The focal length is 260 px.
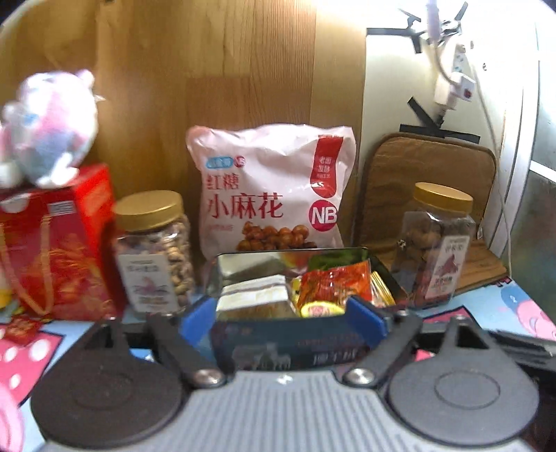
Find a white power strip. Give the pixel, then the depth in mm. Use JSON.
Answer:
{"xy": [459, 63], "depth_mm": 285}

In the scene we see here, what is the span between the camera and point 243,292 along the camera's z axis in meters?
0.26

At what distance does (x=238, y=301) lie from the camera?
0.794ft

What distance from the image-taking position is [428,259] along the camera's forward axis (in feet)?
1.01

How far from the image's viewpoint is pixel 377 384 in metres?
0.05

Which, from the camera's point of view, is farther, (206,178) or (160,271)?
(206,178)

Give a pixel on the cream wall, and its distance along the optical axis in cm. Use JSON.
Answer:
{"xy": [389, 87], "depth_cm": 34.5}

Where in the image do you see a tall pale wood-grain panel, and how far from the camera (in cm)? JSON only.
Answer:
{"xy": [209, 70], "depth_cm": 28.6}

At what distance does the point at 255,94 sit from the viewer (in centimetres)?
31.8

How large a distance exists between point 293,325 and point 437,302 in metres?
0.25

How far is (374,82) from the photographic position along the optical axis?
33.8 centimetres

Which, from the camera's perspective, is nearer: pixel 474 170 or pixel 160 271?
pixel 160 271

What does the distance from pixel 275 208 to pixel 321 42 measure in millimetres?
255

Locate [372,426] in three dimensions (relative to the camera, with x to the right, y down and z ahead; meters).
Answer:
(0.017, 0.037, 0.039)

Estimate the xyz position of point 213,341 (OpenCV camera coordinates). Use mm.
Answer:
(-66, 95, 222)

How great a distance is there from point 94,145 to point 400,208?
519mm

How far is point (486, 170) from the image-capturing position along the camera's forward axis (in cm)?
43.4

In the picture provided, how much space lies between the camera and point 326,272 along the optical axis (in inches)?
12.82

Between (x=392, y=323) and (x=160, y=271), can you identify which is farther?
(x=160, y=271)

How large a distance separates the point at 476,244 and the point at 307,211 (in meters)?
0.46
